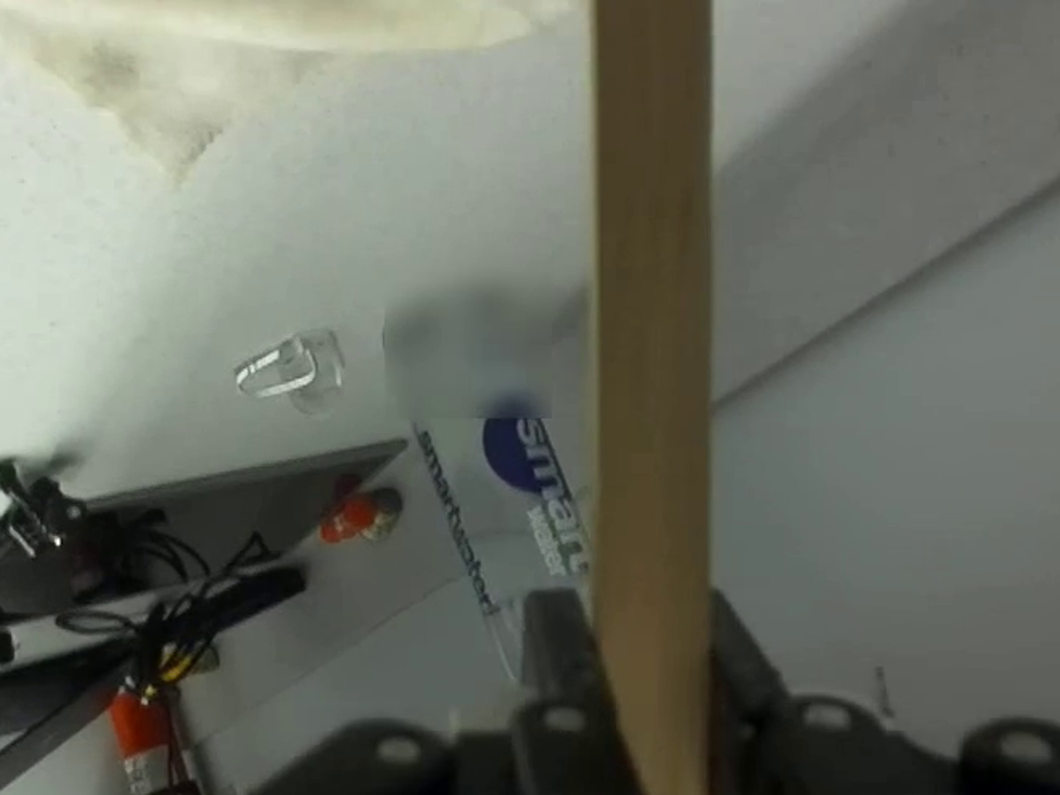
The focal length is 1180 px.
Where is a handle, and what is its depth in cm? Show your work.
Position in the image: (649, 335)
Edges: (595, 417), (708, 416)
Size in the image = sqrt((708 - 595)^2 + (417 - 416)^2) = 113 px
Physical size ≈ 1.3 cm
Depth = focal length * physical size / size in the image = 1180 * 1.3 / 113 = 13.6 cm
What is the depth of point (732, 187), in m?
0.671
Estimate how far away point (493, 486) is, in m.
0.731
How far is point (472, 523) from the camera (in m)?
0.740
